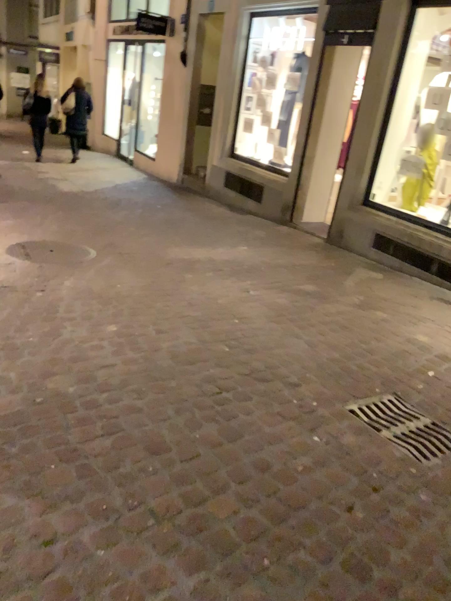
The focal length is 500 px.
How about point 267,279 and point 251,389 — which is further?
point 267,279

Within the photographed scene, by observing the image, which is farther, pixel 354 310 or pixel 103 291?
pixel 354 310

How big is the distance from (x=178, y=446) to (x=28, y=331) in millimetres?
1217

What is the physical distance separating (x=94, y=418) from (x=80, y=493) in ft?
1.41

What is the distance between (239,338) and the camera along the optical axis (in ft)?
9.96

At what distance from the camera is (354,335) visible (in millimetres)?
3277

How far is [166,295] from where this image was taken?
11.6ft

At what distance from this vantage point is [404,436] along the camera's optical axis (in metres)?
2.28

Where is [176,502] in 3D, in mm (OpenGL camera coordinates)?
(-166, -714, -1713)

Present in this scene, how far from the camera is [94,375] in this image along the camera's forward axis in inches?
94.1

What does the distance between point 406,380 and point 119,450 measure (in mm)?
1669

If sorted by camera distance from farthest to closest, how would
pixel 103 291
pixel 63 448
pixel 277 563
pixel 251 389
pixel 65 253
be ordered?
pixel 65 253 > pixel 103 291 > pixel 251 389 > pixel 63 448 > pixel 277 563

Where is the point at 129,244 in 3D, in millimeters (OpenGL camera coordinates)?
(-893, 466, -4684)

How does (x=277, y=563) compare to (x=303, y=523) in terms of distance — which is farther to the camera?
(x=303, y=523)

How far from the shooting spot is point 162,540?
156 centimetres

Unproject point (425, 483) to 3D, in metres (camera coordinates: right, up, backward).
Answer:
(0.79, -0.75, -1.98)

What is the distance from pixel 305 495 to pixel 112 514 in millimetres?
687

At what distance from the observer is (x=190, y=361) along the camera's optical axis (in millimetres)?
2668

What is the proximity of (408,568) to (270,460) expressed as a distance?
2.00 feet

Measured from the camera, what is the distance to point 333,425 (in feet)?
7.53

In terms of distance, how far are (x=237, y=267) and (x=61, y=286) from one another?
5.20 feet

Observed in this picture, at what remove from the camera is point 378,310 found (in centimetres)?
377

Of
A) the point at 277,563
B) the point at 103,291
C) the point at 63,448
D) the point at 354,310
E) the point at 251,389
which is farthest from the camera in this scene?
the point at 354,310
